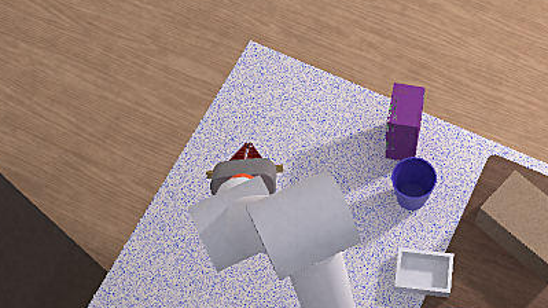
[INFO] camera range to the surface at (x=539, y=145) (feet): 8
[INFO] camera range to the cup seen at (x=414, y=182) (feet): 5
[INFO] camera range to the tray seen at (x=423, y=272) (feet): 5
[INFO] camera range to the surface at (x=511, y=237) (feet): 5
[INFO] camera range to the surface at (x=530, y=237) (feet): 5
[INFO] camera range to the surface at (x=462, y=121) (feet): 8
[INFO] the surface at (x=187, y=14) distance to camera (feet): 9
